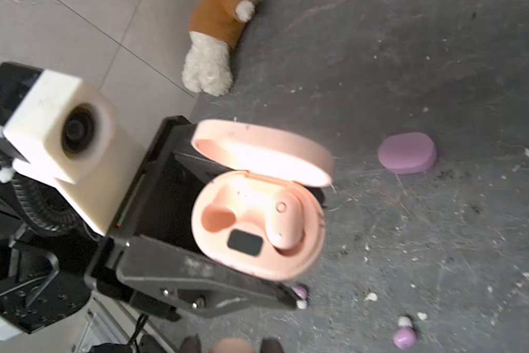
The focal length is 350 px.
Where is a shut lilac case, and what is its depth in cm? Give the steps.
Position in the image: (406, 151)
Opposite edges: (404, 133), (409, 173)
Span in the image = √((409 - 404)² + (173 - 133)²) = 40 px
True span ≈ 4.4 cm
Depth = focal length × true span / span in the image = 350 × 4.4 / 40 = 38.5 cm
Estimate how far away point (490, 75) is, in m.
0.387
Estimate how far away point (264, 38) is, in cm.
68.9
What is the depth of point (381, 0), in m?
0.526
